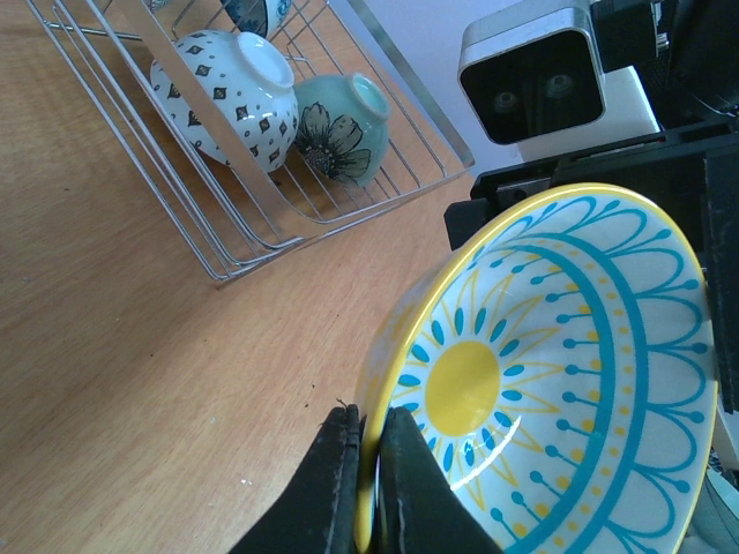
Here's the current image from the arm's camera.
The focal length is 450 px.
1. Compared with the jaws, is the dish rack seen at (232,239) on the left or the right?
Left.
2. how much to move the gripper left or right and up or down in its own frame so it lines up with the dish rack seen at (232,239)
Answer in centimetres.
Left by 10.3 centimetres; down by 5.1 centimetres.
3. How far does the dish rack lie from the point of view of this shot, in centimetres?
33.4 centimetres.
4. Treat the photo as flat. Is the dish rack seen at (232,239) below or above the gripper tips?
Above.
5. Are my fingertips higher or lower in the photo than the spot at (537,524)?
Higher.
